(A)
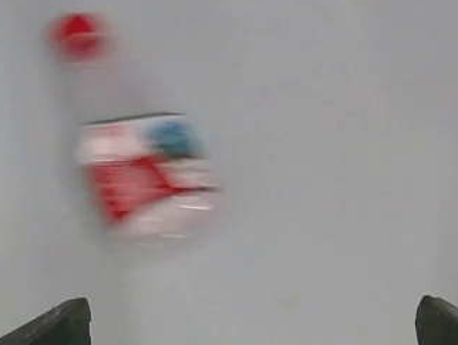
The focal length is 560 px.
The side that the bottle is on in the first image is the left.
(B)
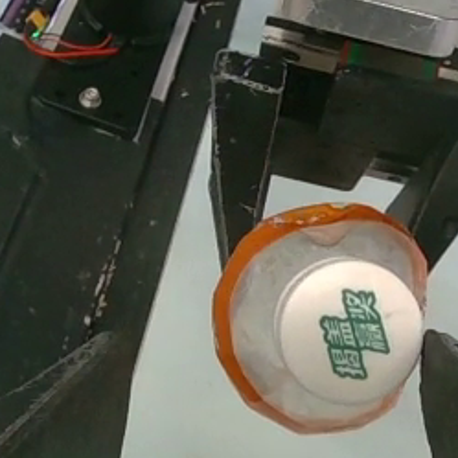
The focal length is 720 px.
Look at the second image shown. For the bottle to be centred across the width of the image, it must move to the left.
